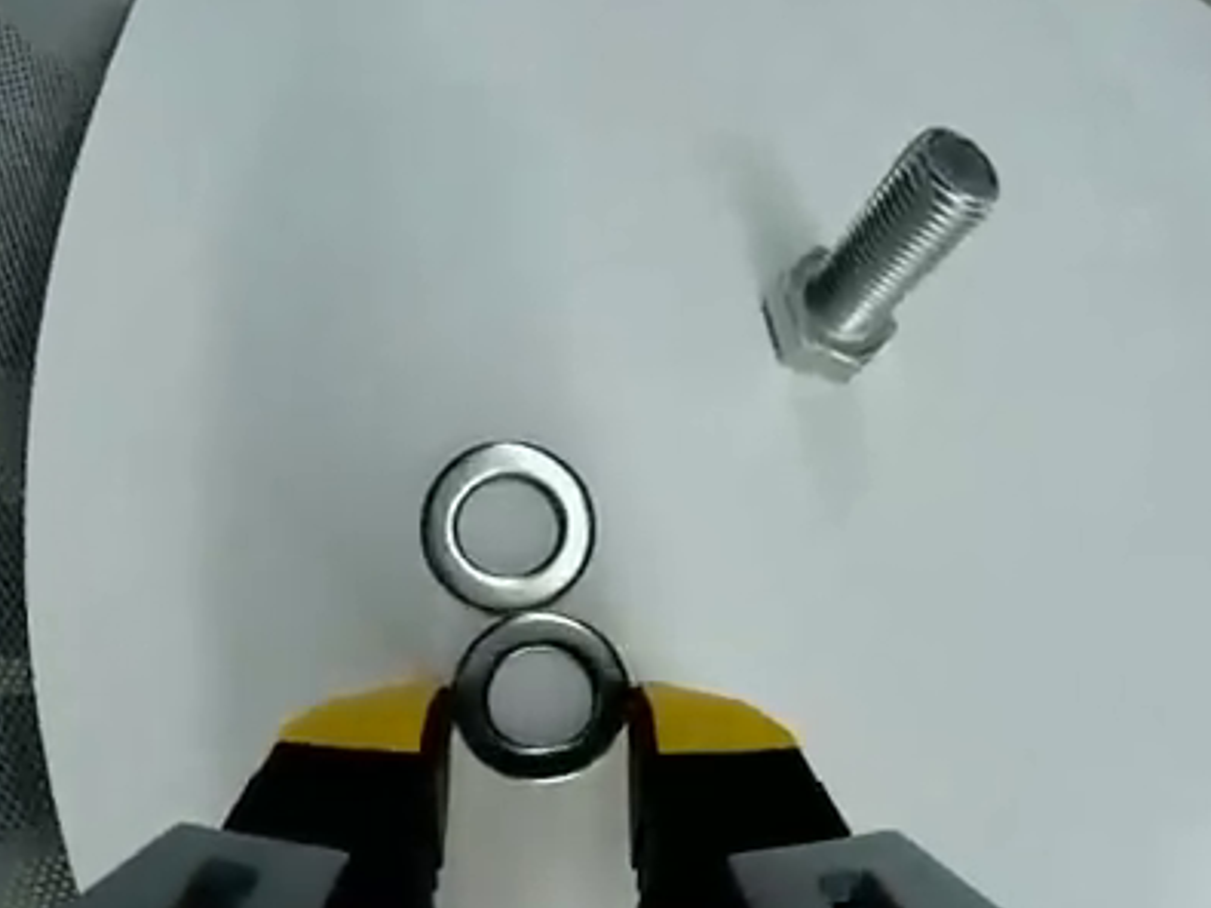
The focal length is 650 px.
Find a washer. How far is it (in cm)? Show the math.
Location: (485, 464)
Edges: (424, 527), (593, 527)
Size in pixels = 593 - 424 = 169 px
Real size ≈ 3.6 cm
Depth = focal length · real size / size in pixels = 650 · 3.6 / 169 = 13.8 cm
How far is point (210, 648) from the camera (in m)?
0.127
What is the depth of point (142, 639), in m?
0.127
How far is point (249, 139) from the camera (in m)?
0.176
